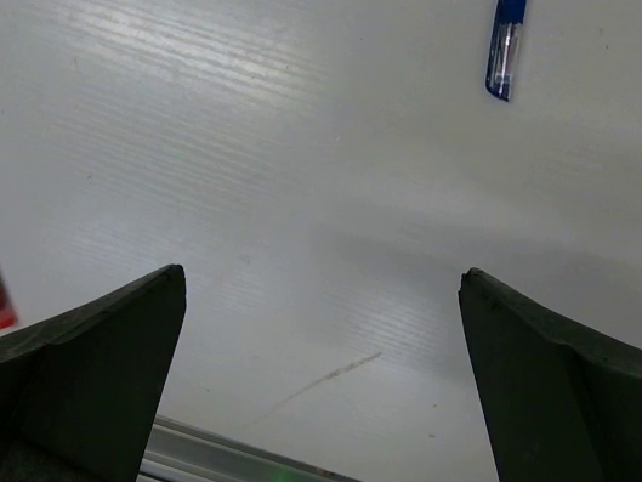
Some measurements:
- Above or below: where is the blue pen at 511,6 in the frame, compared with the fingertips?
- Above.
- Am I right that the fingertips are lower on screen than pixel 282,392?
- No.
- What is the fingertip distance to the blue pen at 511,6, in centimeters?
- Approx. 16.6 cm.
